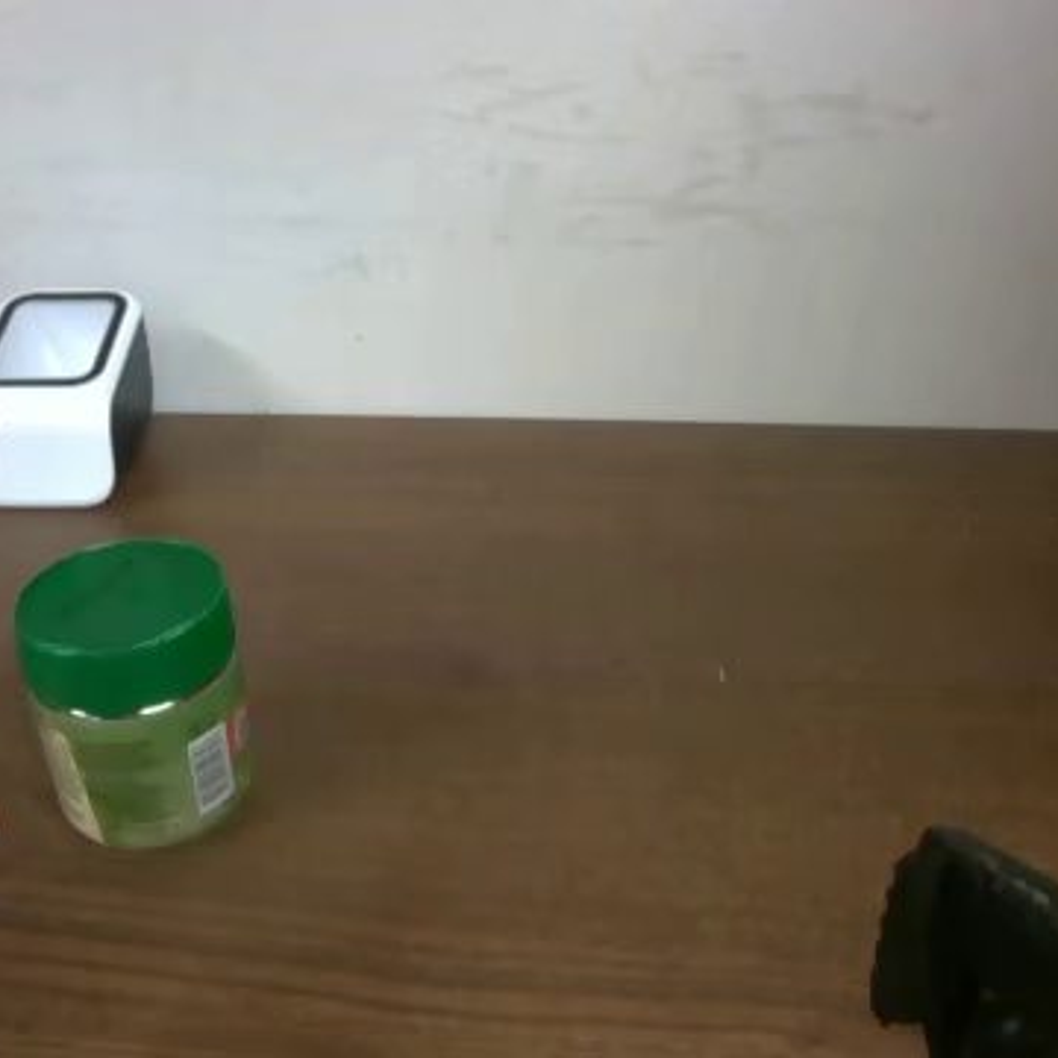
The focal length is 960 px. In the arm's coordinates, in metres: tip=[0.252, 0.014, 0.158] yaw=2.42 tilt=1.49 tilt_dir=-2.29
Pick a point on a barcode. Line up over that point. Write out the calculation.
Barcode: pixel (210, 750)
Going straight down, the gripper lands: below the picture
Offset right in the picture ≈ -0.068 m
Offset up in the picture ≈ 0.164 m
Picture right, in the arm's axes = (cos(yaw), sin(yaw)) = (cos(2.42), sin(2.42)) = (-0.751, 0.661)
Picture up, in the arm's axes = (-sin(yaw), cos(yaw)) = (-0.661, -0.751)
Move = offset right × picture right + offset up × picture up = -0.068 × (-0.751, 0.661) + 0.164 × (-0.661, -0.751) = (-0.057, -0.168) m
Goal = tip + move = (0.252, 0.014) + (-0.057, -0.168) = (0.195, -0.154) m
Length of the move = √((-0.057)² + (-0.168)²) = 0.177 m
Already lined up (within 0.02 m)? 0.177 ≥ 0.02, so no
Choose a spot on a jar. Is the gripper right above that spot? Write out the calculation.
Jar: pixel (124, 612)
Going straight down, the gripper lands: below the picture
Offset right in the picture ≈ -0.090 m
Offset up in the picture ≈ 0.174 m
Picture right, in the arm's axes = (cos(yaw), sin(yaw)) = (cos(2.42), sin(2.42)) = (-0.751, 0.661)
Picture up, in the arm's axes = (-sin(yaw), cos(yaw)) = (-0.661, -0.751)
Move = offset right × picture right + offset up × picture up = -0.090 × (-0.751, 0.661) + 0.174 × (-0.661, -0.751) = (-0.047, -0.190) m
Goal = tip + move = (0.252, 0.014) + (-0.047, -0.190) = (0.205, -0.176) m
Length of the move = √((-0.047)² + (-0.190)²) = 0.196 m
Lined up (within 0.02 m)? 0.196 ≥ 0.02, so no
